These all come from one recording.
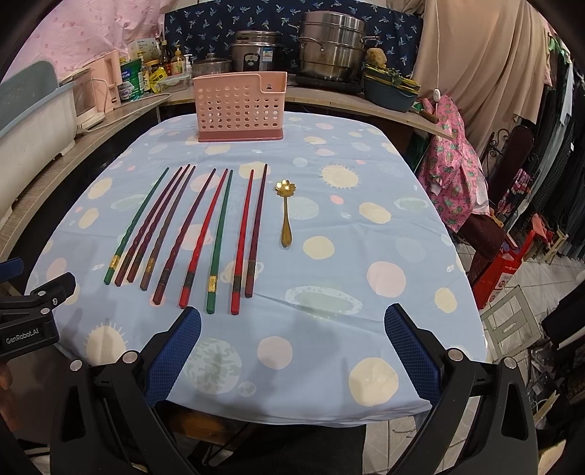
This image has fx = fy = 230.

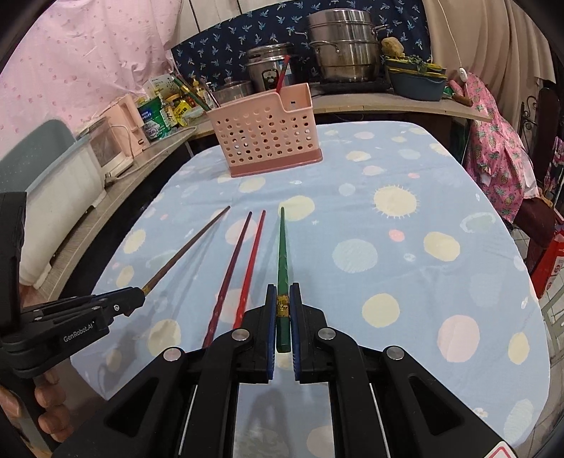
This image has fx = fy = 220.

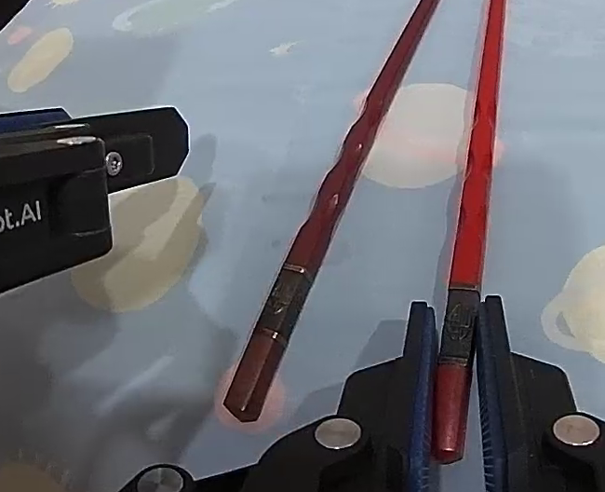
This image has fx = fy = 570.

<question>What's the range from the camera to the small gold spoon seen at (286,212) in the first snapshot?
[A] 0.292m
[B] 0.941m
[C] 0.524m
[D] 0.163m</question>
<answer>A</answer>
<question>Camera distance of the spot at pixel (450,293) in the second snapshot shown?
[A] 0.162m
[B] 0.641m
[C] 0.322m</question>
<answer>A</answer>
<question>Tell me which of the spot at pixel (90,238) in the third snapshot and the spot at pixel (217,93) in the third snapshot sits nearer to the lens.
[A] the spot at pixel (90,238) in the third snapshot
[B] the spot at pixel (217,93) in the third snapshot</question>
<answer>A</answer>
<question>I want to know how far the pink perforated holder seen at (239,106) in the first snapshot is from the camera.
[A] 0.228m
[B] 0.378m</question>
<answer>B</answer>
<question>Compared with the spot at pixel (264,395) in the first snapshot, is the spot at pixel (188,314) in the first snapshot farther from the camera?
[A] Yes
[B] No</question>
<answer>B</answer>
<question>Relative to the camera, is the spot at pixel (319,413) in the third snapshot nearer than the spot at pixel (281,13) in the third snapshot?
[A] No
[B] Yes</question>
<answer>B</answer>
